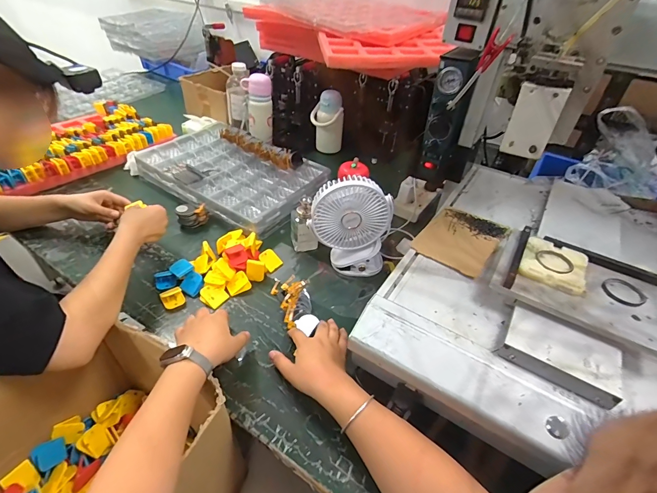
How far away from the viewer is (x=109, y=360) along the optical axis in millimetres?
612

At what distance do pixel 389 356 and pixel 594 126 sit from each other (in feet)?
2.636

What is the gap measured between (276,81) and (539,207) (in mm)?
877

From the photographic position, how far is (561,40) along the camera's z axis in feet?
1.477

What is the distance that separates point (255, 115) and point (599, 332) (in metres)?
0.985

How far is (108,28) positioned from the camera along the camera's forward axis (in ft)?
5.248

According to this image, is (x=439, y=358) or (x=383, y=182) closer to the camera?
(x=439, y=358)

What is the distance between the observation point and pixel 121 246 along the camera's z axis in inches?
22.54

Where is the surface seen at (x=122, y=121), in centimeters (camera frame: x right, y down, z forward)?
(-63.9, -38.7, 107.5)

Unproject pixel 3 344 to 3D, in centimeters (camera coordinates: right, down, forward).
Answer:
(-40.3, 12.1, 42.9)

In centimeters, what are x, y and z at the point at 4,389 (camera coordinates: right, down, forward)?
(-43.9, 19.4, 46.9)

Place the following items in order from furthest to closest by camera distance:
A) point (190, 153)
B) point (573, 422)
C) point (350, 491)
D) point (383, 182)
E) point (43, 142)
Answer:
1. point (383, 182)
2. point (190, 153)
3. point (43, 142)
4. point (350, 491)
5. point (573, 422)

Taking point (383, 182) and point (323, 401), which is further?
point (383, 182)

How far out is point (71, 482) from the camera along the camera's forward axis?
53.3 cm

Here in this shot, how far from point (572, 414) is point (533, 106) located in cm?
36.1

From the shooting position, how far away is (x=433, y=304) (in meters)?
0.471

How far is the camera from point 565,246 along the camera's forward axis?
492mm

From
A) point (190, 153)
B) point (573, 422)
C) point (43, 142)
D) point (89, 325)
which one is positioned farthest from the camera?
point (190, 153)

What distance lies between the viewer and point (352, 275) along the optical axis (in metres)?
0.707

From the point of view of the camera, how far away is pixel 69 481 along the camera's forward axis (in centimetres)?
53.4

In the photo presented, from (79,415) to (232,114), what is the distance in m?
0.869

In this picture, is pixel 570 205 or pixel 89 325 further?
pixel 570 205

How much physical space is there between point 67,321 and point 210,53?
1.211m
